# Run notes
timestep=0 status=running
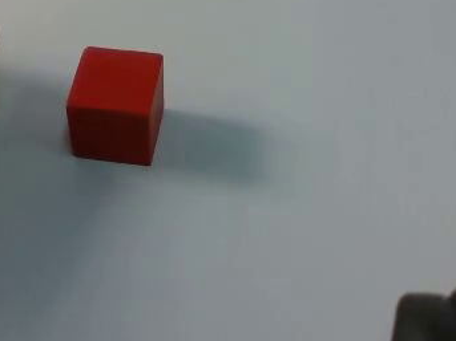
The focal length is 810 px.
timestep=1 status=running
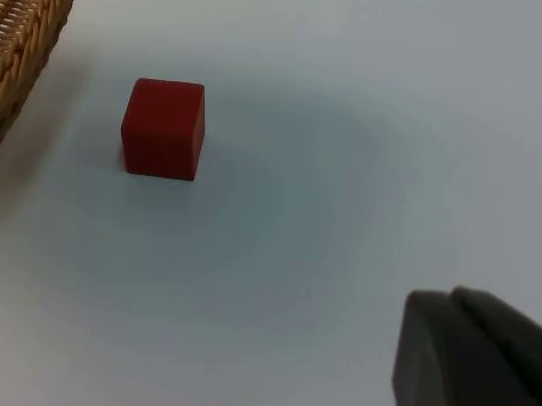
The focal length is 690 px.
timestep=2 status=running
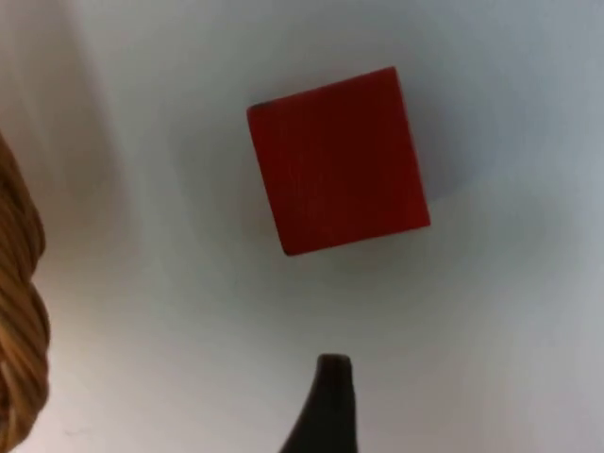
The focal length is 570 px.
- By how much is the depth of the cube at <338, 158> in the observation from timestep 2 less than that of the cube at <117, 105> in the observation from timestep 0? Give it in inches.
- 11.0 inches
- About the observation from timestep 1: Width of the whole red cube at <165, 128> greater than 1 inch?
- Yes
